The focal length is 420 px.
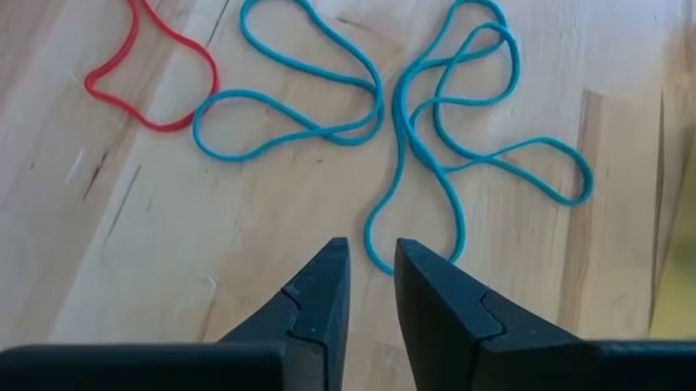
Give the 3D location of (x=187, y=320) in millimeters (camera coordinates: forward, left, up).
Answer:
(142, 55, -42)

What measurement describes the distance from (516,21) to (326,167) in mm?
120

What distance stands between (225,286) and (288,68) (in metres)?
0.088

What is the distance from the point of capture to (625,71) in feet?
0.682

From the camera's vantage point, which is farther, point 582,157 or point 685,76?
point 685,76

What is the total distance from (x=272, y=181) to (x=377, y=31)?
0.081 meters

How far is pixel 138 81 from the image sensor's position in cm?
15.4

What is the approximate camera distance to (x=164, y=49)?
0.159 metres

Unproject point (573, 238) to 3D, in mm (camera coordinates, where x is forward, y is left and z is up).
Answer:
(181, -96, -18)

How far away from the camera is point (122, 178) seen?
14.6 cm

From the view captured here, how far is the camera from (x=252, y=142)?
159 mm

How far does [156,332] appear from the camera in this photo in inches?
5.46

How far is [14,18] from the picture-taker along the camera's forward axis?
0.490 ft

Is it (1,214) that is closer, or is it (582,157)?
(1,214)

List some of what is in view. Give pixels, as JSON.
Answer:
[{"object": "blue bands", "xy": [413, 100]}]

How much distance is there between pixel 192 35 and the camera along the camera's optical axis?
16.3 centimetres
